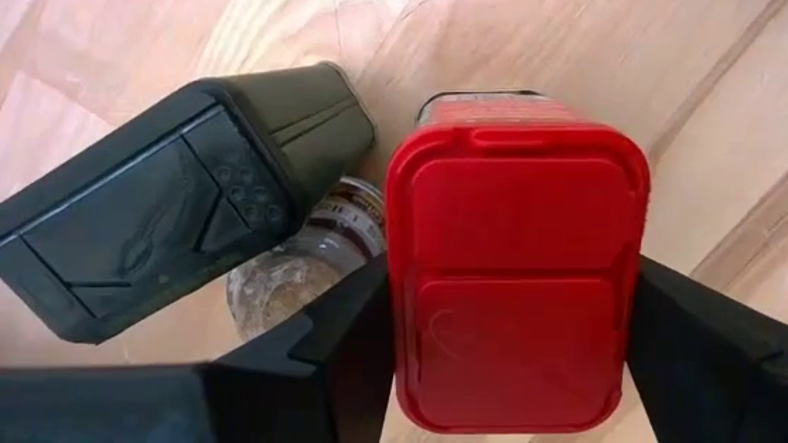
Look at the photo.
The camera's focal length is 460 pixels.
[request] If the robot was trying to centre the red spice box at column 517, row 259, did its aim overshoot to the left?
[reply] yes
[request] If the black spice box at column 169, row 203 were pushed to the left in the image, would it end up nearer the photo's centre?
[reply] no
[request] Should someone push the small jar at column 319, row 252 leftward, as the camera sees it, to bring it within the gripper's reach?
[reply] no
